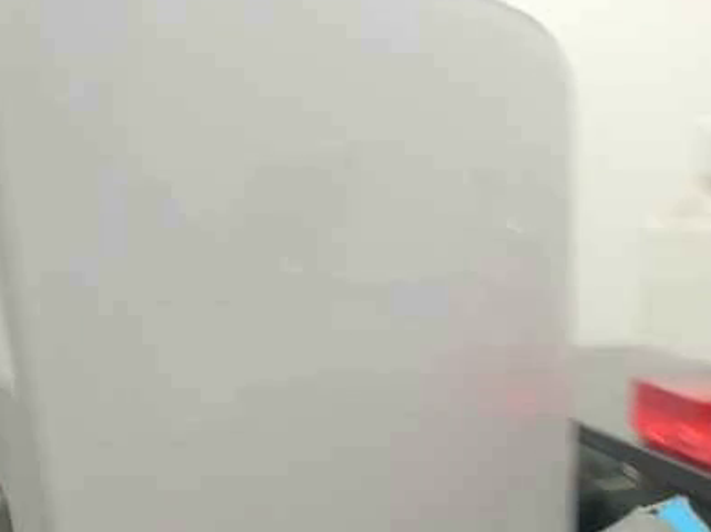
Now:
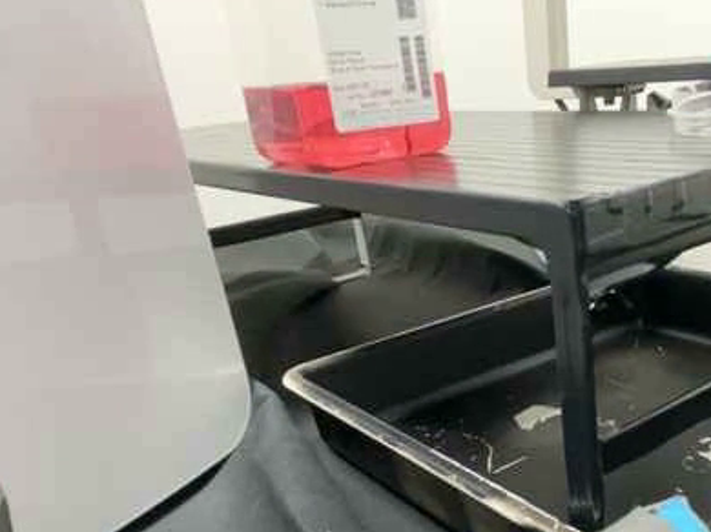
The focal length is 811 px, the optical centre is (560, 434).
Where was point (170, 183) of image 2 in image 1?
[557, 444]
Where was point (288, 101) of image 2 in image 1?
[680, 402]
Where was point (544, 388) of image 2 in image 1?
out of view
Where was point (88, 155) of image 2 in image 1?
[513, 426]
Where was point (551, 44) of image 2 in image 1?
out of view
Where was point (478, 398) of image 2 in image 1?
out of view
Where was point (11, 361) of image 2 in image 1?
out of view
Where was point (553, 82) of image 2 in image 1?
out of view
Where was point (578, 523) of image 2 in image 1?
out of view
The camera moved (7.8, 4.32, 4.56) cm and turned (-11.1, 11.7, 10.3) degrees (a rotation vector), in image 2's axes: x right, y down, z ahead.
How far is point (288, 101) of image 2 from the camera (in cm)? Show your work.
Same point in image 1: (680, 402)
Lens distortion: small
With the camera's turn undone = (680, 402) rotated by (11.1, -11.7, -10.3) degrees = (493, 236)
Shift in x = 493 − 288 = 205 px
Pixels from centre = 493 − 560 = -67 px
Depth = (focal length × move right − pixels from centre × move ahead) / shift = (811 × 7.8 − (-67) × 4.56) / 205 = (6325.8 − (-305.52)) / 205 = 6631.32 / 205 = 32.3 cm
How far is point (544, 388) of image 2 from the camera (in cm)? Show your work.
Same point in image 1: out of view, so can't triangulate
Depth ≈ 47.7 cm
